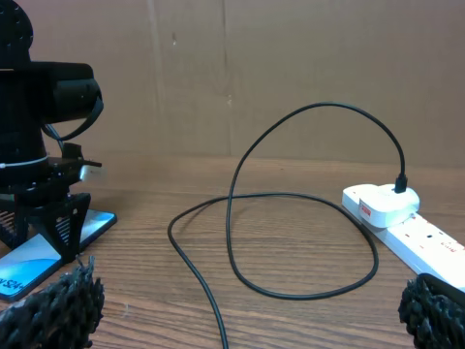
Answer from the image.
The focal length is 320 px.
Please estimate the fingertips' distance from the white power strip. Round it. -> 12 inches
